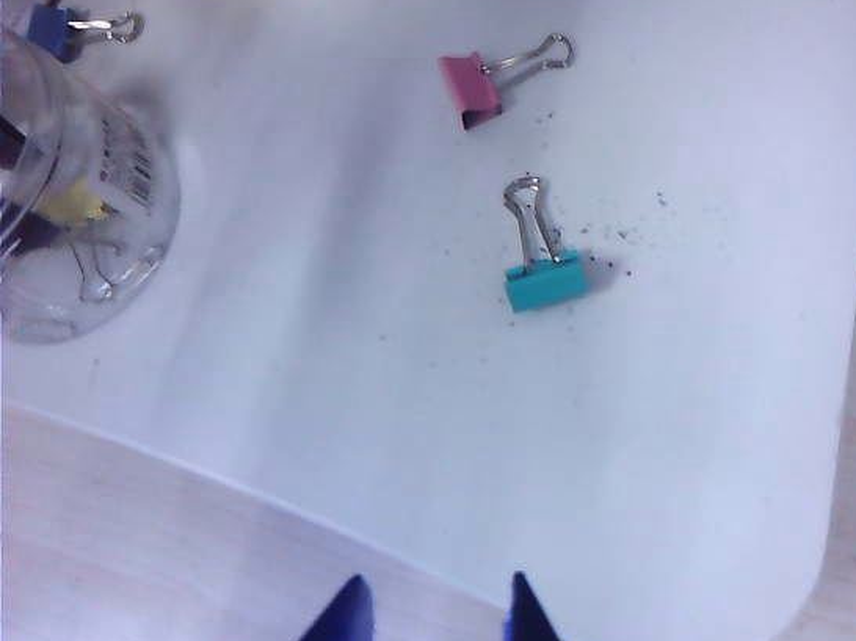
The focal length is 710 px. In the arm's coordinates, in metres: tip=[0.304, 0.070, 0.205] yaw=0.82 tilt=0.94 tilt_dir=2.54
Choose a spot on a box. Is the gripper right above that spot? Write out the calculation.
Box: at (71, 201)
Where the gripper would land: (566, 586)
Error right in the image ≈ -0.168 m
Error up in the image ≈ 0.122 m
Image right, in the arm's axes = (cos(yaw), sin(yaw)) = (cos(0.82), sin(0.82)) = (0.682, 0.731)
Image up, in the arm's axes = (-sin(yaw), cos(yaw)) = (-0.731, 0.682)
Move = error right × image right + error up × image up = -0.168 × (0.682, 0.731) + 0.122 × (-0.731, 0.682) = (-0.204, -0.040) m
Target = tip + move = (0.304, 0.070) + (-0.204, -0.040) = (0.100, 0.030) m
Length of the move = √((-0.204)² + (-0.040)²) = 0.208 m
Lined up (within 0.02 m)? 0.208 ≥ 0.02, so no
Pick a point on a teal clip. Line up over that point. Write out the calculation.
Teal clip: at (544, 279)
Where the gripper would land: (566, 586)
Error right in the image ≈ -0.004 m
Error up in the image ≈ 0.091 m
Image right, in the arm's axes = (cos(yaw), sin(yaw)) = (cos(0.82), sin(0.82)) = (0.682, 0.731)
Image up, in the arm's axes = (-sin(yaw), cos(yaw)) = (-0.731, 0.682)
Move = error right × image right + error up × image up = -0.004 × (0.682, 0.731) + 0.091 × (-0.731, 0.682) = (-0.069, 0.059) m
Target = tip + move = (0.304, 0.070) + (-0.069, 0.059) = (0.235, 0.129) m
Length of the move = √((-0.069)² + 0.059²) = 0.091 m
Lined up before moving (within 0.02 m)? 0.091 ≥ 0.02, so no
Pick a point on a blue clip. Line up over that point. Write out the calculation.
Blue clip: at (61, 28)
Where the gripper would land: (566, 586)
Error right in the image ≈ -0.217 m
Error up in the image ≈ 0.220 m
Image right, in the arm's axes = (cos(yaw), sin(yaw)) = (cos(0.82), sin(0.82)) = (0.682, 0.731)
Image up, in the arm's axes = (-sin(yaw), cos(yaw)) = (-0.731, 0.682)
Move = error right × image right + error up × image up = -0.217 × (0.682, 0.731) + 0.220 × (-0.731, 0.682) = (-0.309, -0.009) m
Target = tip + move = (0.304, 0.070) + (-0.309, -0.009) = (-0.005, 0.061) m
Length of the move = √((-0.309)² + (-0.009)²) = 0.309 m
Lined up before moving (within 0.02 m)? 0.309 ≥ 0.02, so no
